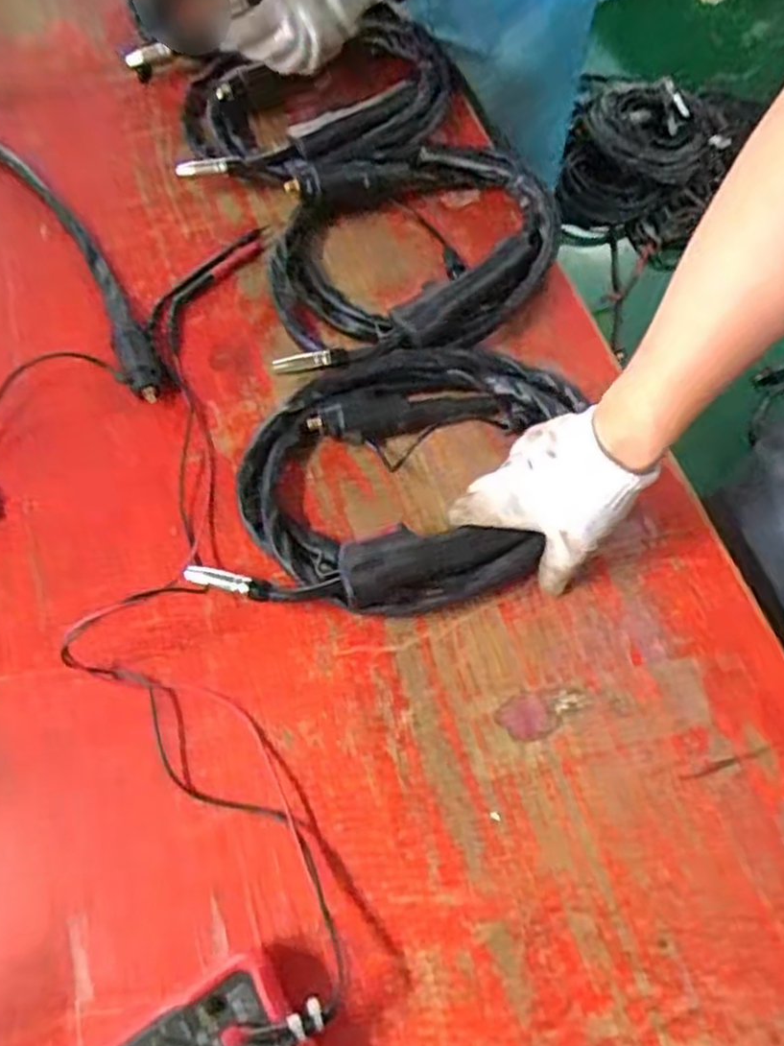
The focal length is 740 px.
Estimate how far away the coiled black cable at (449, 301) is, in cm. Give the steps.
Endpoints: (268, 255), (554, 255)
Physical size ≈ 28.2 cm
Size in the image = 554 - 268 = 286 px
Distance = focal length * physical size / size in the image = 740 * 28.2 / 286 = 73.0 cm
